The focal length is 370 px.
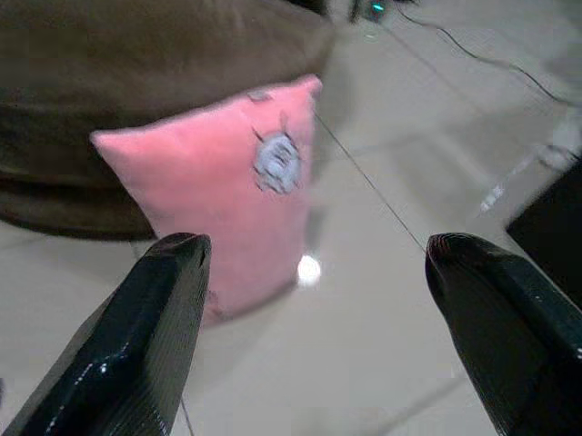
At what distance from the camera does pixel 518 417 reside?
67 mm

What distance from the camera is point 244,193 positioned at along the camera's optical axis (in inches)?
18.00

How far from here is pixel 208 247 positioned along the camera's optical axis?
10.3 centimetres

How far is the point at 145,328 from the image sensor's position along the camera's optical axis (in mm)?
59

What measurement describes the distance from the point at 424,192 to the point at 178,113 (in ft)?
2.14

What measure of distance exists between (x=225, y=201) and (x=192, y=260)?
1.222ft

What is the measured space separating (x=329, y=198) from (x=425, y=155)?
332 mm

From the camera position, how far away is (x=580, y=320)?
6.0 centimetres

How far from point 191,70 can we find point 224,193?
6.80 inches

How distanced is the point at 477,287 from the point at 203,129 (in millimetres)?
386

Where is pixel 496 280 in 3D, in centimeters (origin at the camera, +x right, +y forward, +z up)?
(4.0, 7.0, -1.3)

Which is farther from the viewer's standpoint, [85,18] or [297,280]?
[297,280]

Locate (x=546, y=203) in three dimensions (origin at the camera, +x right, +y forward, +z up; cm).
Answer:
(54.9, 78.3, 2.4)

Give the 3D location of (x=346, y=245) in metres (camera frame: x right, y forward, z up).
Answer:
(0.122, 0.790, -0.067)

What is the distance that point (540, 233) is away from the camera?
31.70 inches

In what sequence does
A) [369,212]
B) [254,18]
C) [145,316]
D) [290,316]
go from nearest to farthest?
[145,316], [254,18], [290,316], [369,212]

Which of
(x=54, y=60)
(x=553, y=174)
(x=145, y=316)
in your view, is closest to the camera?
(x=145, y=316)

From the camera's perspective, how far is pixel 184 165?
1.343ft

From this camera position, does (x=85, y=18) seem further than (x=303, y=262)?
No

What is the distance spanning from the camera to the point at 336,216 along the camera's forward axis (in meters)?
0.83

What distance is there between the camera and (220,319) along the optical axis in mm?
618

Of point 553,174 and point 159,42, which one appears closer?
point 159,42

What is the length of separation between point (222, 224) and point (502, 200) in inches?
31.04
